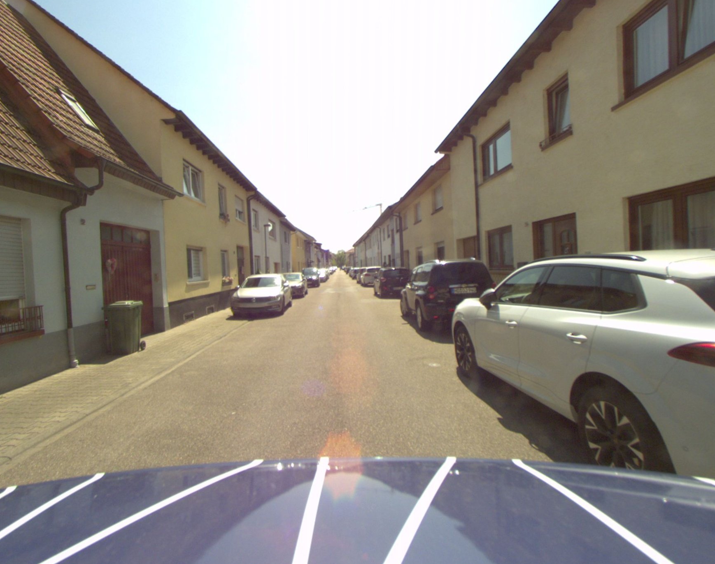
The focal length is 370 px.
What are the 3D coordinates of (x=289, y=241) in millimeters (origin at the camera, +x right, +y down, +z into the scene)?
(-6957, -4053, 36937)

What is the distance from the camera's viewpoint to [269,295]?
12.7 metres

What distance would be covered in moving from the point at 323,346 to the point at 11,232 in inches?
228

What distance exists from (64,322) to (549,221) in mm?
10026

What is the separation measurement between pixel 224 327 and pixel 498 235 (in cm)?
896

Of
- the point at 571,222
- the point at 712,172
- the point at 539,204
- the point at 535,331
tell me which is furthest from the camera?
the point at 539,204

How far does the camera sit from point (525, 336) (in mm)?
3596

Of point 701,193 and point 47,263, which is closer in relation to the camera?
point 701,193

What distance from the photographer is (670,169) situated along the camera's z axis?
225 inches

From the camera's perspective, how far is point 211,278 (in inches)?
549

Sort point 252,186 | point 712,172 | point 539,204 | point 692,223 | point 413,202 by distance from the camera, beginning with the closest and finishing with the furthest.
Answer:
point 712,172 < point 692,223 < point 539,204 < point 252,186 < point 413,202

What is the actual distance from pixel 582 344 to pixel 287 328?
872cm

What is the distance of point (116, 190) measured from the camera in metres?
7.91

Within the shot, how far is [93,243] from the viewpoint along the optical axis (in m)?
7.16

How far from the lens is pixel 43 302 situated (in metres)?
5.81

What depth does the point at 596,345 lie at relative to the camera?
2761mm

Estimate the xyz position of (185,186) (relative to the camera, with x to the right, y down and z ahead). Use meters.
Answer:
(-6.05, -3.31, 12.42)

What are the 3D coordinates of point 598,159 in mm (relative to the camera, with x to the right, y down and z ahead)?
(4309, -2226, 7147)

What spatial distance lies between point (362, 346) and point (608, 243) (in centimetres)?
487

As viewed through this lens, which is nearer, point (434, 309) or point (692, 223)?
point (692, 223)

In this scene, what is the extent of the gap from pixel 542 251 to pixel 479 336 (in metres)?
5.97

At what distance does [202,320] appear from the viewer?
12.9 meters

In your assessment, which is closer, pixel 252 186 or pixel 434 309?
pixel 434 309
